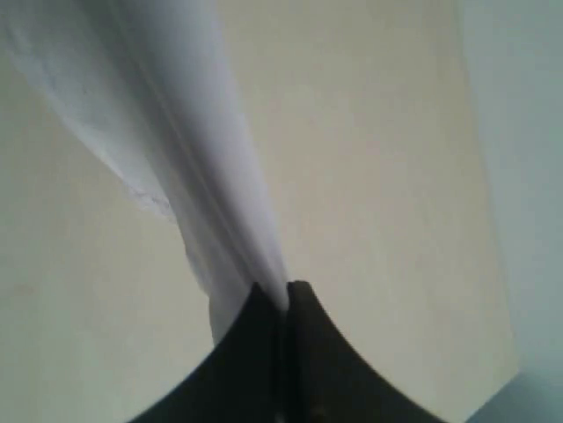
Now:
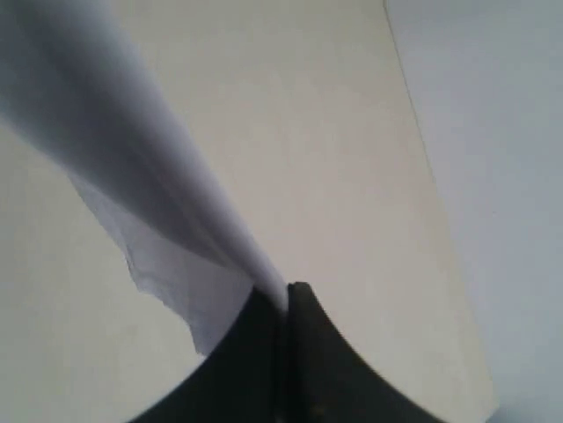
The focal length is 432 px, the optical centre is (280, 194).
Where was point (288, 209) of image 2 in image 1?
[256, 110]
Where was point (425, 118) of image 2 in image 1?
out of view
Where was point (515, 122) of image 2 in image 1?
out of view
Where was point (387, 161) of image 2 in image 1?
[402, 48]
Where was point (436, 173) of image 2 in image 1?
[469, 65]
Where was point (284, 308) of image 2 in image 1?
on the gripper
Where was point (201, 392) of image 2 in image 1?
on the gripper
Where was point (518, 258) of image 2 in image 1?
out of view
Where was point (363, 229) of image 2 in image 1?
[362, 141]
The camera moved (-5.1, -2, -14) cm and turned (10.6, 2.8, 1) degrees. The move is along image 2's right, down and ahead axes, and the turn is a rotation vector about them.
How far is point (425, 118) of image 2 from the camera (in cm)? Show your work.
In image 1: out of view, so can't triangulate
Depth ~ 59.9 cm
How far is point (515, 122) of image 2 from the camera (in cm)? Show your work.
In image 1: out of view, so can't triangulate
Depth ~ 48.9 cm
